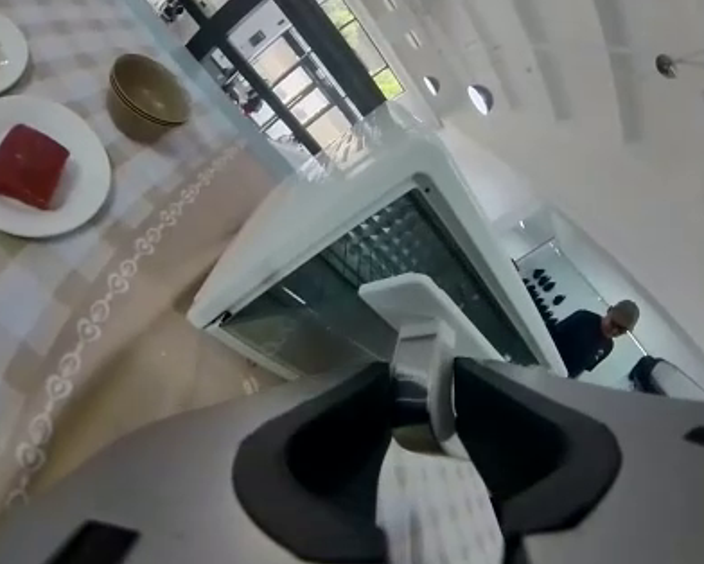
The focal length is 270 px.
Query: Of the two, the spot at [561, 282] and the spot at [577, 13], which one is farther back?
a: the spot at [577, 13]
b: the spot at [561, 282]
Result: b
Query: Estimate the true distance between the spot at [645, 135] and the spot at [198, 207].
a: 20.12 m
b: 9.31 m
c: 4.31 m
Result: c
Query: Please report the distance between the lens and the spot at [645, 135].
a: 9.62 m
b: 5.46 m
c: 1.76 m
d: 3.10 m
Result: c
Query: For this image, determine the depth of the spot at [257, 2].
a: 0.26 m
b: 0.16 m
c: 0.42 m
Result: c
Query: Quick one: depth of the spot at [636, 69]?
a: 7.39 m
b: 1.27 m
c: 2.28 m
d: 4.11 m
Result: b
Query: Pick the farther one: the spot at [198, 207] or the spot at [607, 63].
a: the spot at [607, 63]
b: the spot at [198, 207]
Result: a
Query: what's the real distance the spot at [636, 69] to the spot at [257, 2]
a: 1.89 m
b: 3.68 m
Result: b
